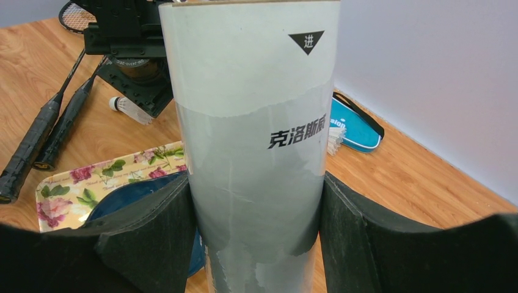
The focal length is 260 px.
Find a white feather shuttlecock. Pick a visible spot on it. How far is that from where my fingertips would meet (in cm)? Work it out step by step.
Where the fingertips would meet: pixel (245, 176), depth ≈ 14.9 cm
White feather shuttlecock: pixel (337, 131), depth ≈ 54.8 cm
Forward = object depth - fingertip depth = 54.8 - 14.9 = 39.9 cm
Right of the fingertips ≈ 17.6 cm
Down from the fingertips ≈ -4.6 cm
Total distance = sqrt(forward^2 + right^2 + down^2) = sqrt(39.9^2 + 17.6^2 + (-4.6)^2) = 43.9 cm
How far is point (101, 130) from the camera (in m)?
0.462
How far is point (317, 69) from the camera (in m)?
0.081
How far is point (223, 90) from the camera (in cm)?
7.7
